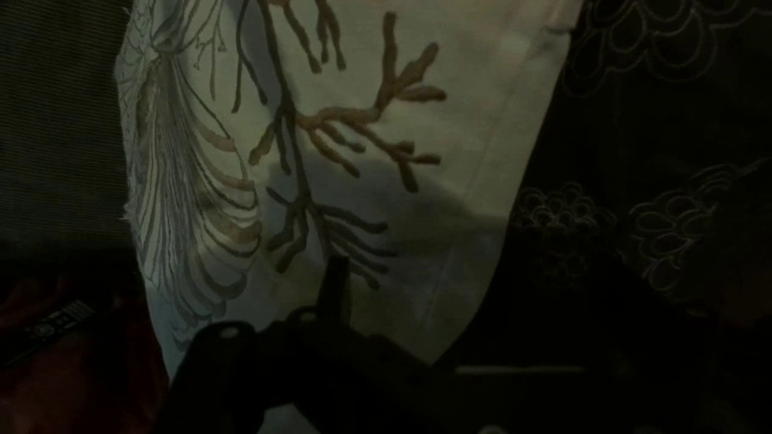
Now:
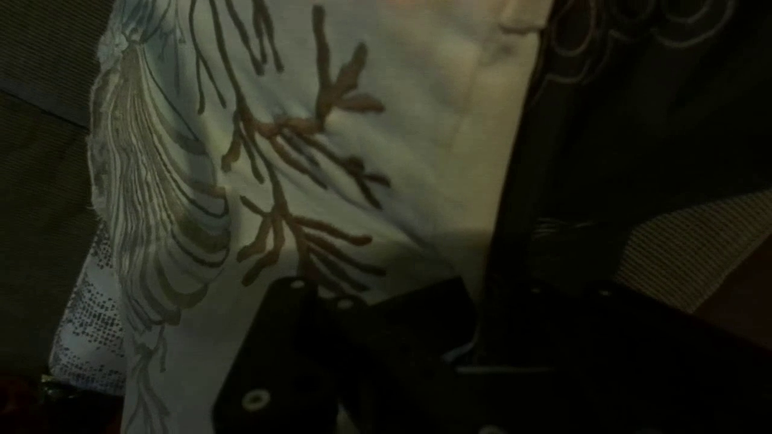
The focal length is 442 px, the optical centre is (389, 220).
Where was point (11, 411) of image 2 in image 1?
[120, 304]
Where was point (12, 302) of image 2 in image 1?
[86, 187]
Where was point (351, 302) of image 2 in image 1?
on the gripper
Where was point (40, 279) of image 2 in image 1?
[105, 155]
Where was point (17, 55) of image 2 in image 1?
out of view
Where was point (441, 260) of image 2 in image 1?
moved
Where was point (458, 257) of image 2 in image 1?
moved
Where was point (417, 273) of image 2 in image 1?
moved
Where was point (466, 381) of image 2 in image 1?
on the gripper
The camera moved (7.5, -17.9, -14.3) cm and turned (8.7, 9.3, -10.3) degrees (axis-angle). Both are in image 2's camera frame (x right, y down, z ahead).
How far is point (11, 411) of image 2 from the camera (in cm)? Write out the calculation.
In image 1: (120, 304)
Lens distortion: small
Without the rotation = (120, 304) rotated by (-8.7, -9.3, 10.3) degrees = (-22, 326)
Disparity in y = 326 − 411 = -85 px
Pixels from centre = 326 − 220 = 106 px
Depth = (focal length × move down − pixels from centre × move ahead) ÷ disparity = (442 × (-17.9) − 106 × (-14.3)) ÷ (-85) = (-7911.8 − (-1515.8)) ÷ (-85) = -6396 ÷ (-85) = 75.2 cm
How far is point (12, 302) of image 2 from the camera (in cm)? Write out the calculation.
In image 1: (86, 187)
Lens distortion: small
Without the rotation = (86, 187) rotated by (-8.7, -9.3, 10.3) degrees = (-23, 186)
Disparity in y = 186 − 302 = -116 px
Pixels from centre = 186 − 220 = -34 px
Depth = (focal length × move down − pixels from centre × move ahead) ÷ disparity = (442 × (-17.9) − (-34) × (-14.3)) ÷ (-116) = (-7911.8 − 486.2) ÷ (-116) = -8398 ÷ (-116) = 72.4 cm
